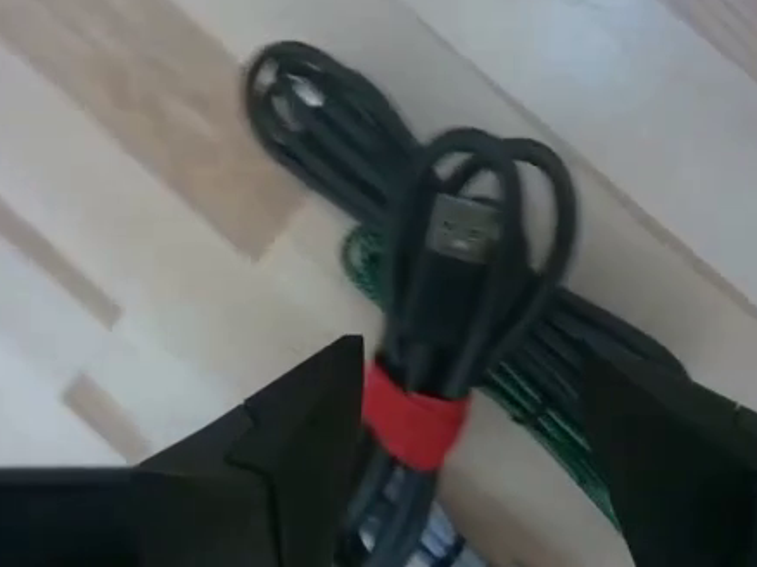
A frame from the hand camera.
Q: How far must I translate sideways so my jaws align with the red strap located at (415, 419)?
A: Left 1.1 centimeters
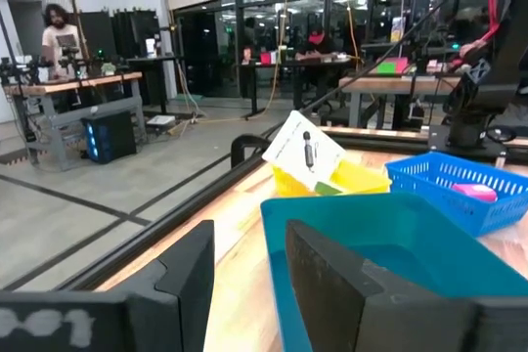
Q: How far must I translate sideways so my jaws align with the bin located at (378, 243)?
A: Right 18.0 centimeters
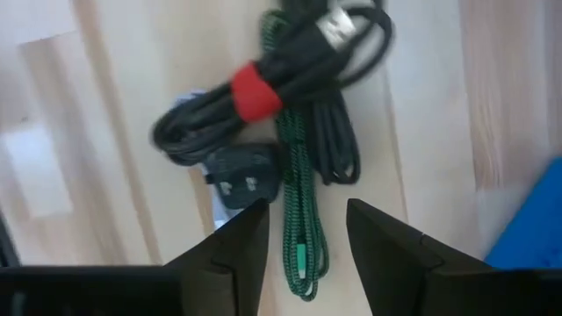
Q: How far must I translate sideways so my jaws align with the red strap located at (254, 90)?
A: Left 2.3 centimeters
